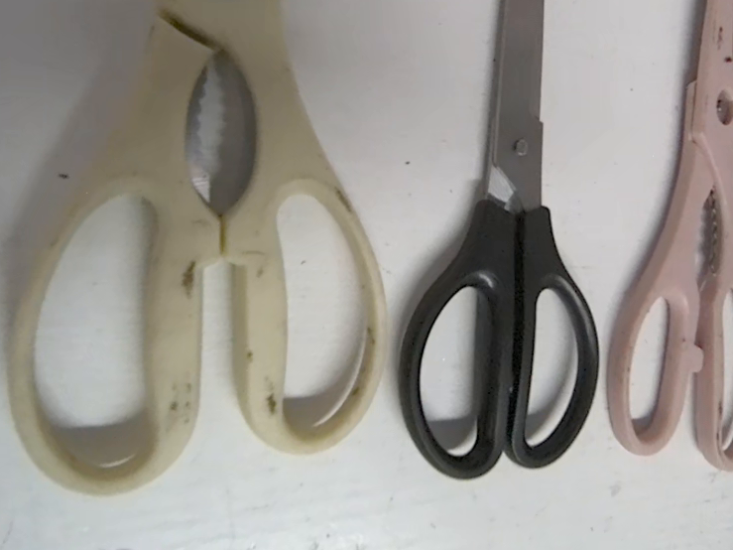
> Compute the depth of the spot at pixel (580, 206) in camera coordinates. I need it in inches.
8.3 inches
> How far apart, point to point, are the spot at pixel (371, 88) and the spot at pixel (324, 92) (inches)?
0.5 inches
> What is the distance between the camera and the spot at pixel (323, 242) (inches)?
7.0 inches
> Quick check: how far is the spot at pixel (323, 242) from the spot at pixel (217, 414) (inches)?
1.8 inches
> Q: distance between the spot at pixel (518, 271) and the spot at pixel (580, 206) (inches)?
1.4 inches
> Compute the depth of the spot at pixel (394, 291) in camera coordinates. I need it in inches.
7.4 inches
> Say the depth of the spot at pixel (217, 414). I need it in inches.
6.8 inches
